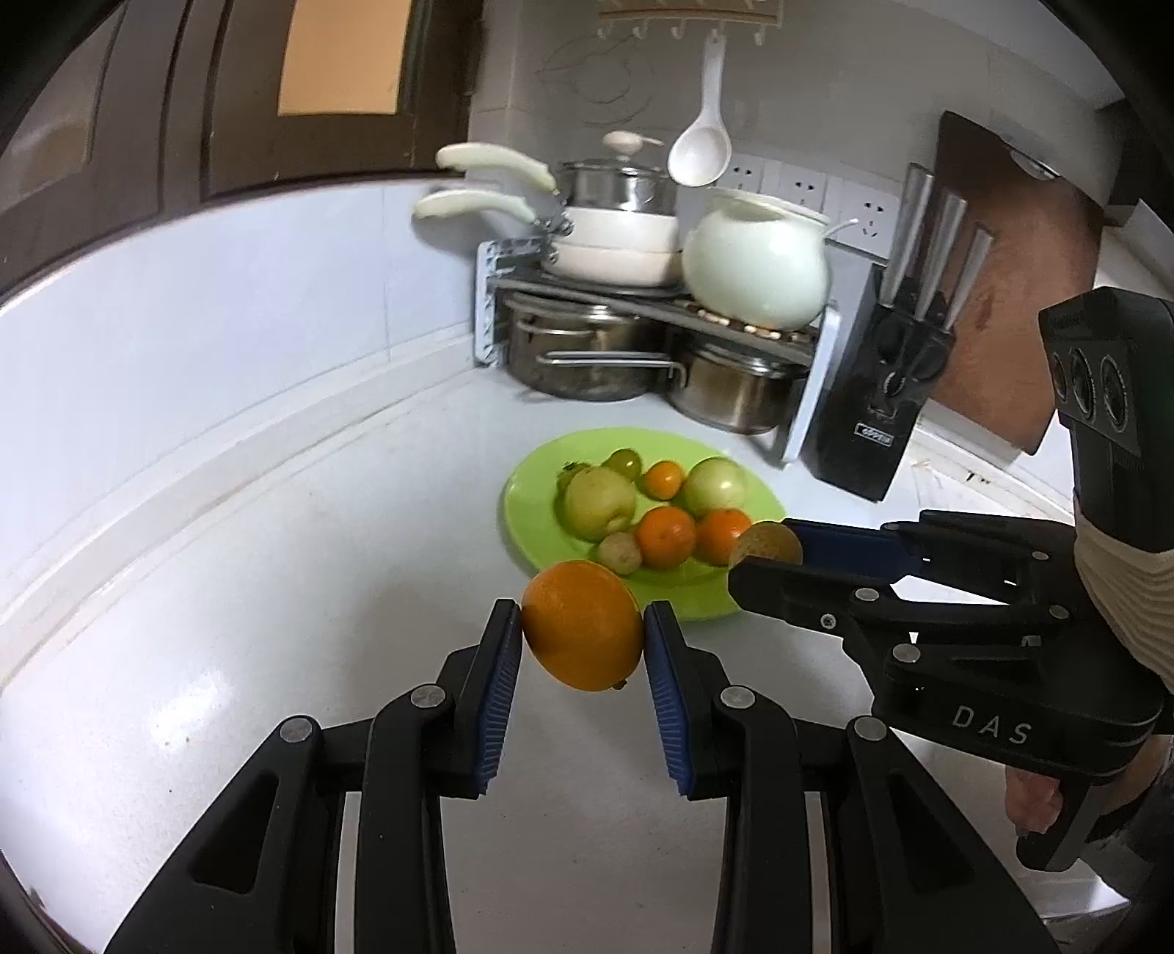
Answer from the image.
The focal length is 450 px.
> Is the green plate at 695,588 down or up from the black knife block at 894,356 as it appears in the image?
Down
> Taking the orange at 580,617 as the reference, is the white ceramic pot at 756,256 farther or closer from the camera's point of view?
Farther
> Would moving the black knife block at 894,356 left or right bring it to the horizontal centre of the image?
Left
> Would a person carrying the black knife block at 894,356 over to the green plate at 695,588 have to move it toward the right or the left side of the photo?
Left
